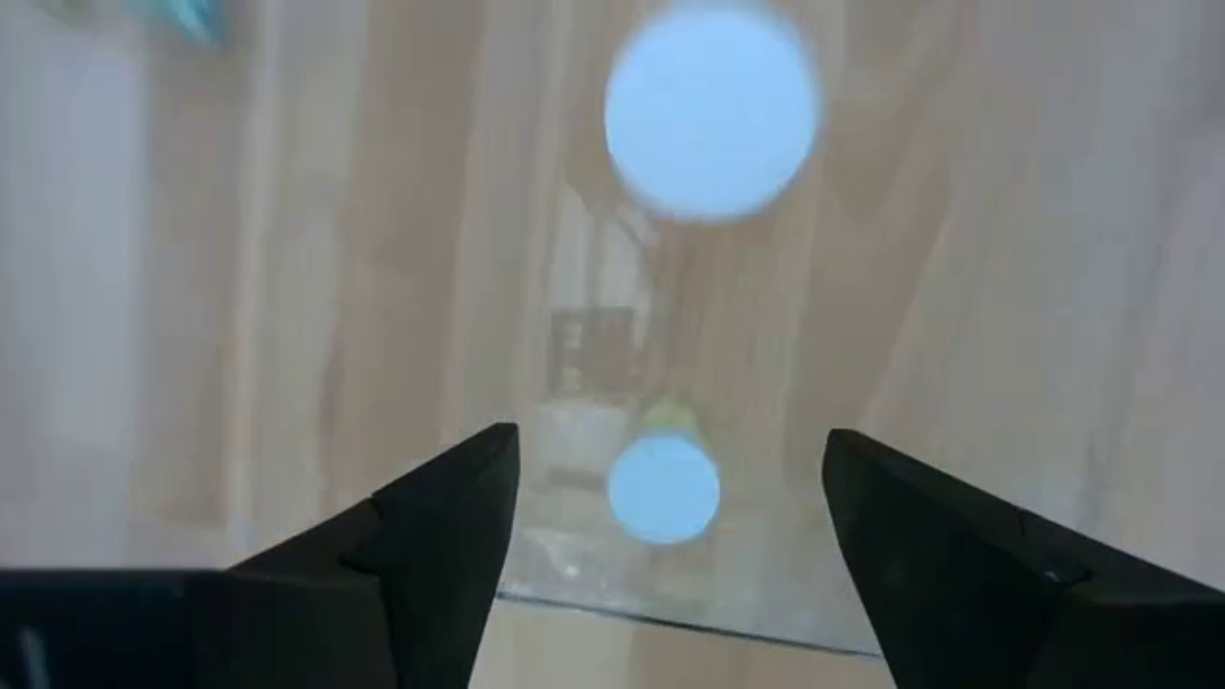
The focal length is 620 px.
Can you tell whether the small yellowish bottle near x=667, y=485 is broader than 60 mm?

no

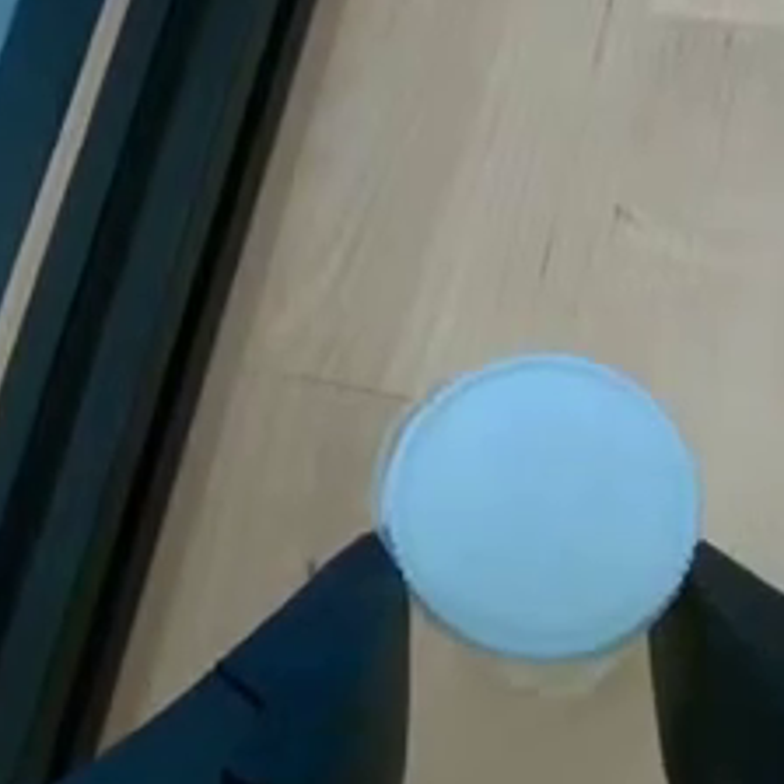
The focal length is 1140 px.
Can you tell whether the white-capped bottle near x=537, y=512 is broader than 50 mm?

no

